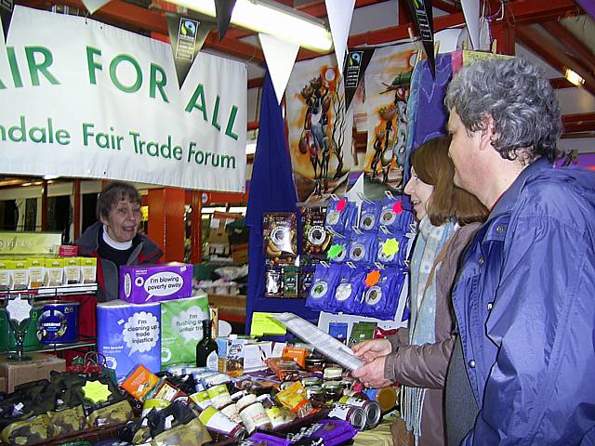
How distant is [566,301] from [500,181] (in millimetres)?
418

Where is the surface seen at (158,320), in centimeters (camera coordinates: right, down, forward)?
(-66, 46, 280)

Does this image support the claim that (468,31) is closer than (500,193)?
No

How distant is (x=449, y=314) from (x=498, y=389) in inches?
39.4

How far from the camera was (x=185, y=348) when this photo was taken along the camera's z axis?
9.71 ft

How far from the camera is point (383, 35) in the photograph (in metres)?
4.48

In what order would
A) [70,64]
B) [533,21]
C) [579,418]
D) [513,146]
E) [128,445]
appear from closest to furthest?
1. [579,418]
2. [513,146]
3. [128,445]
4. [70,64]
5. [533,21]

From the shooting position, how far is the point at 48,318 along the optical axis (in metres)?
2.86

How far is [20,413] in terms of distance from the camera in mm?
2064

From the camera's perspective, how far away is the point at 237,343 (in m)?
3.14

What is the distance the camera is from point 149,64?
145 inches

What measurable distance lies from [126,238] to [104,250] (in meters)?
0.18

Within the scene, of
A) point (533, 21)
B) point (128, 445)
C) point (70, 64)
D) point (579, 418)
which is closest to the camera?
point (579, 418)

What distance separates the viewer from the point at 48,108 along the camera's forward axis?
321cm

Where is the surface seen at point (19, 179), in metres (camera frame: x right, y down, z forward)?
(-6.02, -0.93, 12.70)

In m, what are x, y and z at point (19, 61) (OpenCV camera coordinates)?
(-1.48, -0.86, 3.13)

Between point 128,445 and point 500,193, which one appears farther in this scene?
point 128,445

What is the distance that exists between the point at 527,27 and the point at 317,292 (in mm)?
3864

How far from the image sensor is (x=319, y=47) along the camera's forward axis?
12.9 feet

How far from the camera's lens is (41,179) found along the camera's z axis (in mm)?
12094

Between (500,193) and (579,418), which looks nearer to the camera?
(579,418)

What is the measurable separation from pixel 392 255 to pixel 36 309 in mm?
2009

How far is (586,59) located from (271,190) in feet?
16.5
